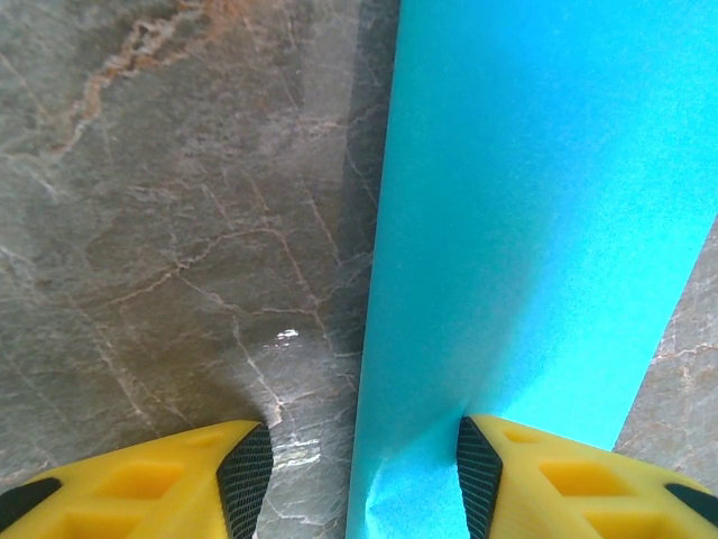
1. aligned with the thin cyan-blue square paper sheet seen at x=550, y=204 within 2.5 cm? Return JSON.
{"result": false}
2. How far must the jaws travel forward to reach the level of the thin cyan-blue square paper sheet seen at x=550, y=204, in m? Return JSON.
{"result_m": 0.010}
